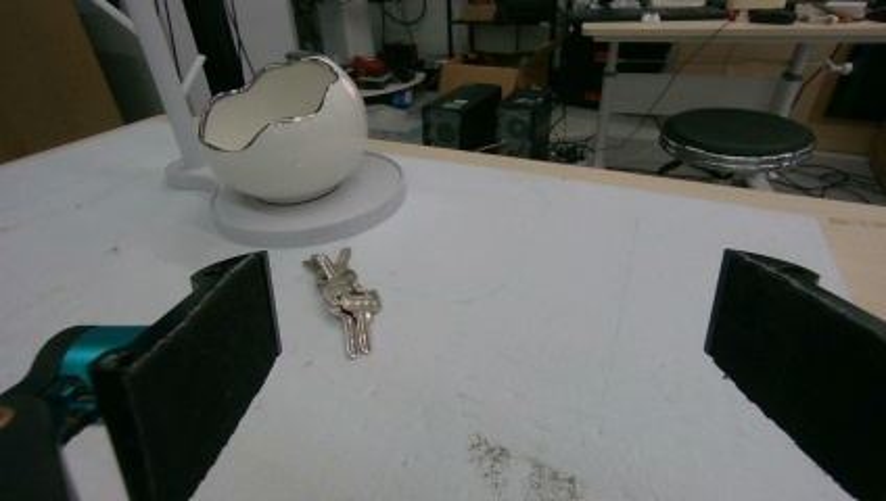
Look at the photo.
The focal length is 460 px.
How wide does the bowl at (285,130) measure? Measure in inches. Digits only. 4.9
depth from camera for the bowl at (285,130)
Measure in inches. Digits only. 12.5
